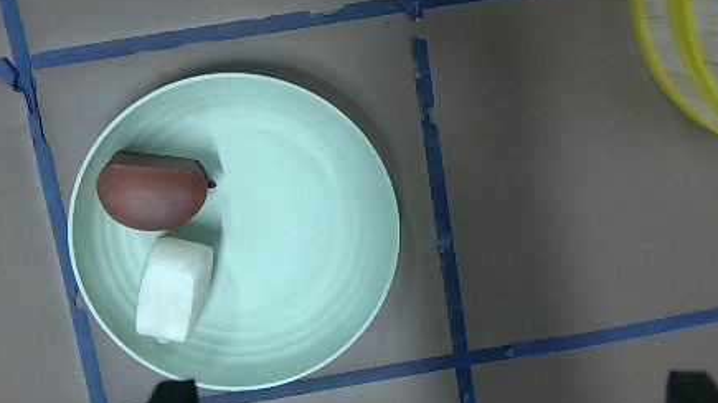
**Question:** Set the gripper width for the brown bun near column 152, row 192: how wide is it? In centimeters, please. Round it. Spell it out.
**Answer:** six centimetres

**Question:** Judging by the image, how wide do you think the white bun near column 175, row 288 is? In centimeters, please. Round it. Spell it out.
**Answer:** four centimetres

**Question:** What is the longest measurement of the white bun near column 175, row 288? In centimeters, please. Round it. Spell it out.
**Answer:** six centimetres

**Question:** In this picture, how far from the camera is the white bun near column 175, row 288? In centimeters, please. Round it. Spell it out.
**Answer:** forty-five centimetres

